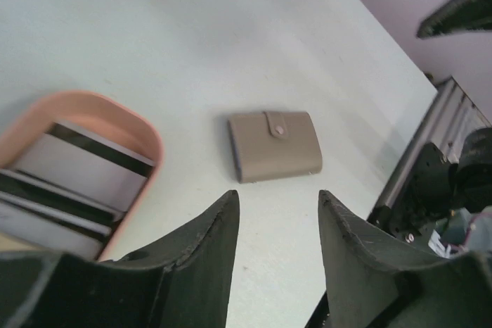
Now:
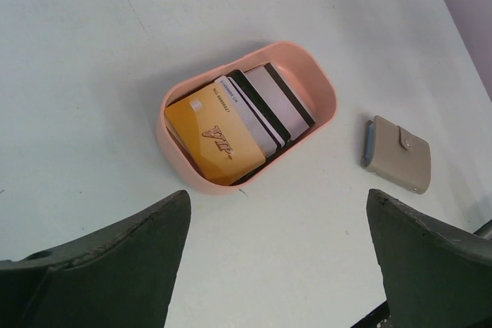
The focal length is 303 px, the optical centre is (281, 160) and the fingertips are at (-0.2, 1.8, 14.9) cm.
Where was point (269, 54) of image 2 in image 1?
[49, 110]
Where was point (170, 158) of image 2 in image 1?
out of view
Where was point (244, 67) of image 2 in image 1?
[12, 152]
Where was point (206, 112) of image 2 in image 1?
out of view
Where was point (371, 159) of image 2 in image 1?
[242, 170]
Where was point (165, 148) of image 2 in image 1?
out of view
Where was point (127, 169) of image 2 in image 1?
out of view
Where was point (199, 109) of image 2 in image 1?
out of view
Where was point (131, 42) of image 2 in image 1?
out of view
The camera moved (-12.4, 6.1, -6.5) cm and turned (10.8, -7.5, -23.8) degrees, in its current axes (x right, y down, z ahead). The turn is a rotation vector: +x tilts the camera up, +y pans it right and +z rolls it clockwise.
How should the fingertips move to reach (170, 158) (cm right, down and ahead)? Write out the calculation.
Match in image 1: out of view, so can't triangulate
Estimated depth ~ 25.4 cm
Right of the camera = (x - centre x) * depth / focal length = (170 - 281) * 25.4 / 303 = -9.3 cm
Down from the camera = (y - centre y) * depth / focal length = (158 - 160) * 25.4 / 303 = -0.2 cm
Offset = (right, down, depth) - fingertips = (-9.3, -0.2, 25.4) - (-0.2, 1.8, 14.9) = (-9.1, -2.0, 10.5) cm
Would the fingertips close on that exact spot? no
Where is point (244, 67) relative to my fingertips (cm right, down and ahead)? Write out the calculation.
Match in image 1: (12, 152)
Lens distortion: small
Without the rotation = (12, 152) rotated by (-10.8, 7.5, 23.8) degrees = (91, 117)
Disparity in x = 91 - 244 = -153 px
Pixels from centre = 91 - 281 = -190 px
Depth = (focal length * move right - pixels from centre * move ahead) / disparity = (303 * (-12.4) - (-190) * (-6.5)) / (-153) = (-3757.2 - 1235) / (-153) = -4992.2 / (-153) = 32.6 cm
Right of the camera = (x - centre x) * depth / focal length = (244 - 281) * 32.6 / 303 = -4.0 cm
Down from the camera = (y - centre y) * depth / focal length = (67 - 160) * 32.6 / 303 = -10.0 cm
Offset = (right, down, depth) - fingertips = (-4.0, -10.0, 32.6) - (-0.2, 1.8, 14.9) = (-3.8, -11.8, 17.7) cm
Would the fingertips close on that exact spot? no
